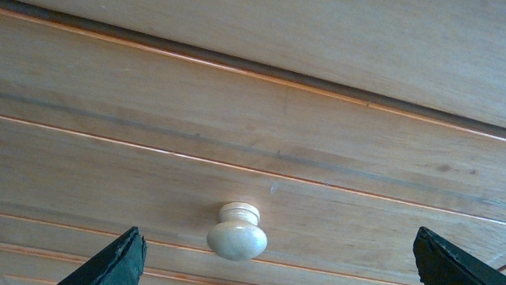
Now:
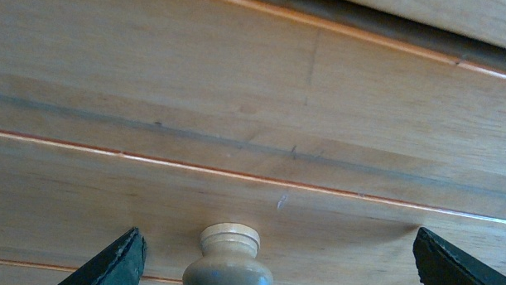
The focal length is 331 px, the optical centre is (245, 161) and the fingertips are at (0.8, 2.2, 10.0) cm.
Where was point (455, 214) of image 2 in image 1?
[393, 200]
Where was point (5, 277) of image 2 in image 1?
[77, 242]
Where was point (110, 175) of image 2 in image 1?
[164, 166]
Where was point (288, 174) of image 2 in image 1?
[277, 168]
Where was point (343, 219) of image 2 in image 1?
[316, 201]
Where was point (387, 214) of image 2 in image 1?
[345, 198]
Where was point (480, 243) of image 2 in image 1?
[417, 223]
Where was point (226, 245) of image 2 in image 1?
[236, 216]
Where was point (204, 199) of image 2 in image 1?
[223, 184]
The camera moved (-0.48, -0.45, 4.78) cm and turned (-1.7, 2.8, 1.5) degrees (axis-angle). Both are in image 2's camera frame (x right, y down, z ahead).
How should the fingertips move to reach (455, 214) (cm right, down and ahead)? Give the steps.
In image 1: (393, 200)
Lens distortion: small
Corrected for the turn = (393, 200) rotated by (1.7, -2.8, -1.5) degrees = (374, 186)
Parallax in x = 374 - 455 = -81 px
Pixels from centre = 374 - 245 = 129 px
Depth = (focal length × move right - pixels from centre × move ahead) / parallax = (331 × (-0.48) - 129 × 4.78) / (-81) = (-158.88 - 616.62) / (-81) = -775.5 / (-81) = 9.6 cm
Right of the camera = (x - centre x) × depth / focal length = (455 - 245) × 9.6 / 331 = 6.1 cm
Down from the camera = (y - centre y) × depth / focal length = (214 - 161) × 9.6 / 331 = 1.5 cm
From the fingertips = (right, down, depth) - fingertips = (6.1, 1.5, 9.6) - (0.8, 2.2, 10.0) = (5.3, -0.7, -0.4) cm
Between the fingers? no
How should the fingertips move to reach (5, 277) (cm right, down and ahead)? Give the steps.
In image 1: (77, 242)
Lens distortion: small
Corrected for the turn = (77, 242) rotated by (1.7, -2.8, -1.5) degrees = (60, 238)
Parallax in x = 60 - 5 = 55 px
Pixels from centre = 60 - 245 = -185 px
Depth = (focal length × move right - pixels from centre × move ahead) / parallax = (331 × (-0.48) - (-185) × 4.78) / 55 = (-158.88 - (-884.3)) / 55 = 725.42 / 55 = 13.2 cm
Right of the camera = (x - centre x) × depth / focal length = (5 - 245) × 13.2 / 331 = -9.6 cm
Down from the camera = (y - centre y) × depth / focal length = (277 - 161) × 13.2 / 331 = 4.6 cm
From the fingertips = (right, down, depth) - fingertips = (-9.6, 4.6, 13.2) - (0.8, 2.2, 10.0) = (-10.4, 2.4, 3.2) cm
Between the fingers? no
